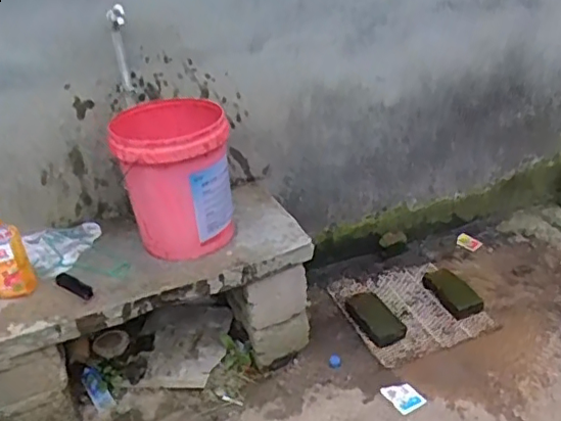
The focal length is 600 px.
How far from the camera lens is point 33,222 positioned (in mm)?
1922

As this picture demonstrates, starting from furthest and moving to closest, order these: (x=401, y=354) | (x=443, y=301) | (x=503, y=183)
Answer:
(x=503, y=183) → (x=443, y=301) → (x=401, y=354)

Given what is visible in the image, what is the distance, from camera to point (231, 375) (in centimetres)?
190.1

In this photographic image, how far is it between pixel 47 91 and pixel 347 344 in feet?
3.93

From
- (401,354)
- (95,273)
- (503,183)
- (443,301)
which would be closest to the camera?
(95,273)

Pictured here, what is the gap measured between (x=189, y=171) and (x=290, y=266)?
0.40 metres

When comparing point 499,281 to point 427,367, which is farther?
point 499,281

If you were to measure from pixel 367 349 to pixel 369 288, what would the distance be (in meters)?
0.33

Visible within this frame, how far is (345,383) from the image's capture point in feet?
6.10

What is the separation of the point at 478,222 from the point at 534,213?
10.00 inches

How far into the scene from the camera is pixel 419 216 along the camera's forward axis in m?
2.40

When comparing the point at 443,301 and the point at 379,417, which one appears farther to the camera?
the point at 443,301

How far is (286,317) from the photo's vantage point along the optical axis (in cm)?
185.6

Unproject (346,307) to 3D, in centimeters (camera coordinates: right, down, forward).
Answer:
(23.6, 34.3, 213.0)

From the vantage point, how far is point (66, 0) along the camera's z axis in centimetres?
162.8

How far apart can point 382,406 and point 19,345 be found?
99.1 cm

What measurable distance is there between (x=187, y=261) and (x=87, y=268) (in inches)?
10.91

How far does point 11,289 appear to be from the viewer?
163.3 centimetres

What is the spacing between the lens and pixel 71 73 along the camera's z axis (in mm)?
1760

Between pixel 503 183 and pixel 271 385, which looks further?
pixel 503 183

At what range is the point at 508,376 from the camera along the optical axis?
5.858ft

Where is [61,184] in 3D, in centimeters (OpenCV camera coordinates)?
(-67.0, -8.0, 190.1)

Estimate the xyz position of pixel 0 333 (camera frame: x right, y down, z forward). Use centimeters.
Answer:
(-69.2, 30.5, 154.1)
